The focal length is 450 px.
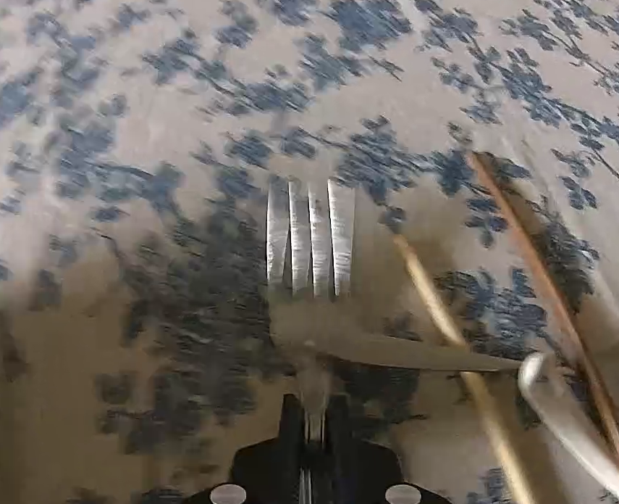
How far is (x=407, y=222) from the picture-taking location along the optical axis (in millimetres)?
166

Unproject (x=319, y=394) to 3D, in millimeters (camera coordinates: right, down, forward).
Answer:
(3, 44, 134)

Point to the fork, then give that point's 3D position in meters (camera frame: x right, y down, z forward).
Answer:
(309, 248), at (0.000, -0.001, 0.160)

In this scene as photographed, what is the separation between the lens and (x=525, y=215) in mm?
167

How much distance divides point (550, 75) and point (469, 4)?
84 mm

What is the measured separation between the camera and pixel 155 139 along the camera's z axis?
19.4 cm

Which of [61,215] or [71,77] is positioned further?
[71,77]

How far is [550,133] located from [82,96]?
248 mm

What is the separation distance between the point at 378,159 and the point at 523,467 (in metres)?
0.131

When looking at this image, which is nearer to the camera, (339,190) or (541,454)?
(541,454)

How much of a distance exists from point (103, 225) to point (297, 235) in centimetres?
8.1

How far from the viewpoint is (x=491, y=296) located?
0.490ft

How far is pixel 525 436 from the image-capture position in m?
0.123

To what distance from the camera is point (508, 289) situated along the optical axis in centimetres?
15.0

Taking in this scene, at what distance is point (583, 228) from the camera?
16.4 centimetres

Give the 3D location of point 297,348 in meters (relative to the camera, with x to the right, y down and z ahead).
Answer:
(-0.004, 0.031, 0.142)

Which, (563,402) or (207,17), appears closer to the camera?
(563,402)

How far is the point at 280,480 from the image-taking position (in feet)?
0.271
